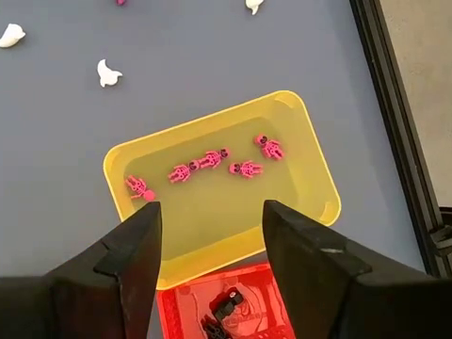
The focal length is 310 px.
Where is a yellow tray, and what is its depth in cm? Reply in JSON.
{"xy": [212, 205], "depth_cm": 32.3}
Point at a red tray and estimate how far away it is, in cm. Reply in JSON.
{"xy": [257, 320], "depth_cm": 31.8}
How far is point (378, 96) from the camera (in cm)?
34.4
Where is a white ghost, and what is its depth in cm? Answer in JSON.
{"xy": [109, 75], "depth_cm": 32.0}
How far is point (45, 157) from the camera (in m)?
0.317
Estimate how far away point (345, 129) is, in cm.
34.1
